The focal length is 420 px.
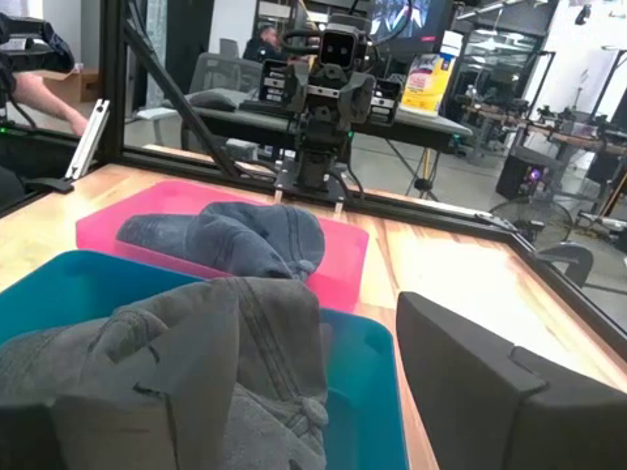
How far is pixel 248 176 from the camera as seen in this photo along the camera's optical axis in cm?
75.7

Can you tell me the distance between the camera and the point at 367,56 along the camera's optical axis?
57.6 centimetres

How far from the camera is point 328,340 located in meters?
0.280

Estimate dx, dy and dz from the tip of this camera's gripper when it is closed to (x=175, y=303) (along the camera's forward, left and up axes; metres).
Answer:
(0.142, 0.087, -0.023)

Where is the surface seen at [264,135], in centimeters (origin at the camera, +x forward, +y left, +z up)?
(106.1, 12.6, 25.2)

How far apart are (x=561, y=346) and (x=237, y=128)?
840 millimetres

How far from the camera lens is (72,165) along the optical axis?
2.014ft

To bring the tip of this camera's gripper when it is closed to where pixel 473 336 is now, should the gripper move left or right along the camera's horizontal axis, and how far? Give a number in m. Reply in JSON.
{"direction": "right", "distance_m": 0.027}

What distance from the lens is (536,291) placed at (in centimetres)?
60.1

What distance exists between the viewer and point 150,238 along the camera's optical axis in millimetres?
364

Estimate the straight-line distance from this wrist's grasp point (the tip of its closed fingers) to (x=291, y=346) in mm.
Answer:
142

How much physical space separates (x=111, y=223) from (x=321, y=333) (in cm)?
22.4

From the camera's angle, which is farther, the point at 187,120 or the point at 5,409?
the point at 187,120

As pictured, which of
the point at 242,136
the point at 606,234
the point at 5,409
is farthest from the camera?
the point at 606,234

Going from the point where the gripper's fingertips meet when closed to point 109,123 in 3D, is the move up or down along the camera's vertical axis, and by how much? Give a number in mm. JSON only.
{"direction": "up", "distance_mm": 206}

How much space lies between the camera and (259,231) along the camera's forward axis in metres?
0.394

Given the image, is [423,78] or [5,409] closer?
[5,409]

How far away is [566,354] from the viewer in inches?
18.40

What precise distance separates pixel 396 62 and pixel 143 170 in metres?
0.828

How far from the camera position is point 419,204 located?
0.831 m

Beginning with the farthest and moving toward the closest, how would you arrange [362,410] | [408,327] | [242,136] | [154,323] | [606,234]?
[606,234] > [242,136] > [362,410] > [154,323] > [408,327]

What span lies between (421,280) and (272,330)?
0.353 m

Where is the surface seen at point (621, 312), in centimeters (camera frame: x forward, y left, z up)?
(262.7, -182.3, -46.3)

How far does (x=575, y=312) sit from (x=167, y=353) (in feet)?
2.037

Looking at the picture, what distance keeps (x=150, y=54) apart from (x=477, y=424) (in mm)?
718

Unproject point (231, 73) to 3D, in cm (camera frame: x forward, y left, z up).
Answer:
(206.6, 40.7, 79.7)

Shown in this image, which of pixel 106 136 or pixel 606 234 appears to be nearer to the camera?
pixel 106 136
